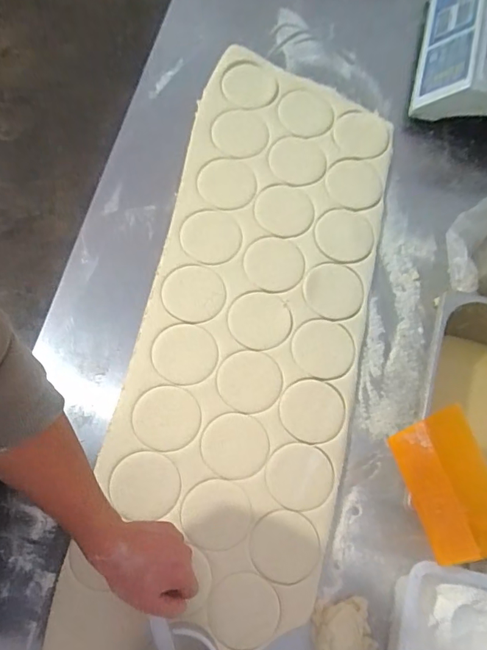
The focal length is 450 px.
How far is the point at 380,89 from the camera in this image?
0.948m

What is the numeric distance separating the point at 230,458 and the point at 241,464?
19 mm

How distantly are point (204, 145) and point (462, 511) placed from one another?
0.700 meters

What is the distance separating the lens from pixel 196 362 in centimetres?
68.3

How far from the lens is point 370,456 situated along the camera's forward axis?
2.111ft

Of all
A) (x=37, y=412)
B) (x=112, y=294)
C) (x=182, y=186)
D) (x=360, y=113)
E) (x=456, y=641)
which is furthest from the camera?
(x=360, y=113)

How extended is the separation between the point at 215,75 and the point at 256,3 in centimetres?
19.0

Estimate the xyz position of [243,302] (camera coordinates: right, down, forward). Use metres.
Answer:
(-0.001, -0.026, 0.731)

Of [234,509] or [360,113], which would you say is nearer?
[234,509]

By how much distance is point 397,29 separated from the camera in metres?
0.989

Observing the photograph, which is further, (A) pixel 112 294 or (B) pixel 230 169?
(B) pixel 230 169

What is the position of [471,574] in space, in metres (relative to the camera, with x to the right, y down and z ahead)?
(0.282, 0.308, 0.501)

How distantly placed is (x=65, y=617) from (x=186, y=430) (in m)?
0.300

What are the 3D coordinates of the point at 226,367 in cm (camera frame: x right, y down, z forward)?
(-2.6, 7.1, 68.2)

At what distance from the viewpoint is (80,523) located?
413mm

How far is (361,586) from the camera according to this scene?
562mm

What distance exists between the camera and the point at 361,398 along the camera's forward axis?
27.00 inches

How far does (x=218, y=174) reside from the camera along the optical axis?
0.829m

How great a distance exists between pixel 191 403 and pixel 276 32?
731mm

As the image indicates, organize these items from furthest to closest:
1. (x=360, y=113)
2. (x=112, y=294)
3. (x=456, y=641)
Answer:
(x=360, y=113) → (x=112, y=294) → (x=456, y=641)

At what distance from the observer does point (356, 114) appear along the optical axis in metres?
0.900

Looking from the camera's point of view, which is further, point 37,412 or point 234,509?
point 234,509

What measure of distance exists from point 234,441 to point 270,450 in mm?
54
